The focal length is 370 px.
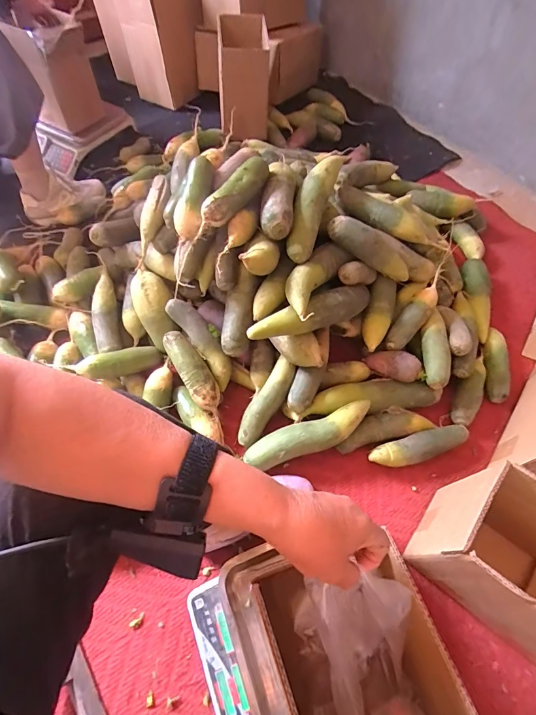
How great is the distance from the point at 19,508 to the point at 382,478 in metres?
0.64

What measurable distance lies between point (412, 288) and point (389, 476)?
408 millimetres

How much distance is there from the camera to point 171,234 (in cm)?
75.6

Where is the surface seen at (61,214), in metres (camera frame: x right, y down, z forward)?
(-0.603, -0.416, 1.089)

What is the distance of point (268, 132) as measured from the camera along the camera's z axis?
1.28m

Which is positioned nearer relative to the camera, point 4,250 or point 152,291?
point 152,291

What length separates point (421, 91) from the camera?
1.32 m

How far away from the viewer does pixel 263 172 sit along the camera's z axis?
68.9cm

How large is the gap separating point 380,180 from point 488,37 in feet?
1.80

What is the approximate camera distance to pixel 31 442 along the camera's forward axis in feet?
0.79

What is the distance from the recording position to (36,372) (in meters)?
0.25

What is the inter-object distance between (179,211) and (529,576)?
90.0cm

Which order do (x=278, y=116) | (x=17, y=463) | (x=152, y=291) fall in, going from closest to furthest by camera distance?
(x=17, y=463)
(x=152, y=291)
(x=278, y=116)

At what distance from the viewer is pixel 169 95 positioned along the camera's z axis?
1.46 m

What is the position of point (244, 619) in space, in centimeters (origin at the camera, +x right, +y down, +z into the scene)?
(-3.4, 38.6, 55.2)

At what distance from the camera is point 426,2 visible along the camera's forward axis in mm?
1141

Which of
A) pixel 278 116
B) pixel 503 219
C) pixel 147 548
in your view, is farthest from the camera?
pixel 278 116

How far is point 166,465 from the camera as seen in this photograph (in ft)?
0.85

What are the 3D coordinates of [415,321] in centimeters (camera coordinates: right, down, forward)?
(30.8, -7.4, 78.2)

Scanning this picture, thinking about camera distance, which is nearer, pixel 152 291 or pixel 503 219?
pixel 152 291

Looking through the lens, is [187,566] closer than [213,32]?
Yes

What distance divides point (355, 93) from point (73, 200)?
1170 millimetres

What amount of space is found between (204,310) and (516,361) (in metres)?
0.75
